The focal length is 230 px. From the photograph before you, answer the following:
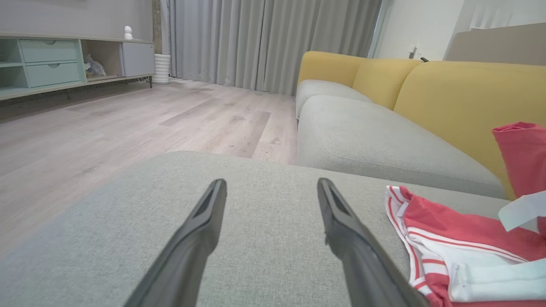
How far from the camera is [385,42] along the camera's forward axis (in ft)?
9.019

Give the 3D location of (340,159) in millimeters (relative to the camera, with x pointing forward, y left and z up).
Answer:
(626, -183, -16)

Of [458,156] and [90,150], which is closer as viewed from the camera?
[458,156]

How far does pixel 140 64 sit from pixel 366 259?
2881mm

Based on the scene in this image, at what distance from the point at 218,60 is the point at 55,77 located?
230.2 centimetres

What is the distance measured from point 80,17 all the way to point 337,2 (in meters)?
2.955

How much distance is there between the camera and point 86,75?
1.927 m

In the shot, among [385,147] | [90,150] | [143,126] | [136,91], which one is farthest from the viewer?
[136,91]

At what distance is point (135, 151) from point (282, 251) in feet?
3.948

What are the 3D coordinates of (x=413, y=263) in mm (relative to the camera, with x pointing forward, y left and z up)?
(224, -144, -112)

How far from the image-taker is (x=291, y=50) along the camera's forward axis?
342.6 cm

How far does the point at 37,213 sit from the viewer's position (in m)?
0.694

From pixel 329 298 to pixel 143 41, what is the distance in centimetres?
291.9

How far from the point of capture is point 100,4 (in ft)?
7.115

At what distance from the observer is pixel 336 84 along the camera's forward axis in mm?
2409

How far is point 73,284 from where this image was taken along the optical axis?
0.171 m

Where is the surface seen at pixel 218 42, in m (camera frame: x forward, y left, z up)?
(3.451, 0.808, 1.645)

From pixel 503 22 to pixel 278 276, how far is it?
213.9 cm

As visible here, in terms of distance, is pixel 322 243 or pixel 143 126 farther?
pixel 143 126

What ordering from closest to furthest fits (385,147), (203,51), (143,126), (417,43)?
(385,147) < (143,126) < (417,43) < (203,51)

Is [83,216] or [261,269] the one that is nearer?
[261,269]

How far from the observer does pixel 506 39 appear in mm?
1132

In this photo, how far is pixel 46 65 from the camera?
1452 millimetres
